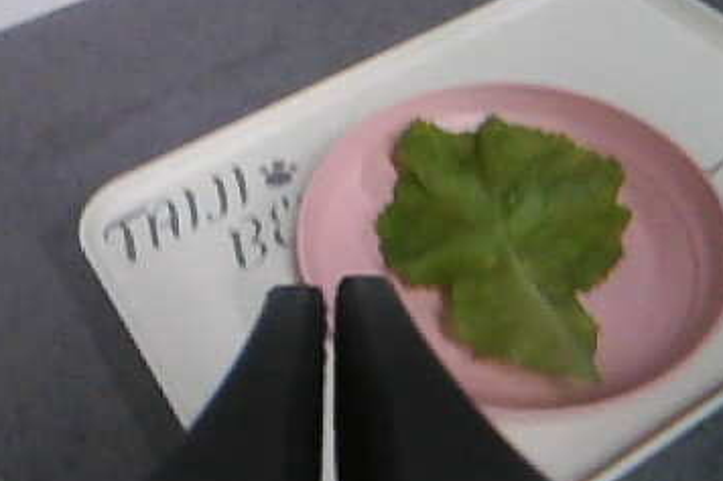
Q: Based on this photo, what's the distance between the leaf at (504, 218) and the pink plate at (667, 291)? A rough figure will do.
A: 3 inches
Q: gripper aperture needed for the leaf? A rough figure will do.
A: 4 inches
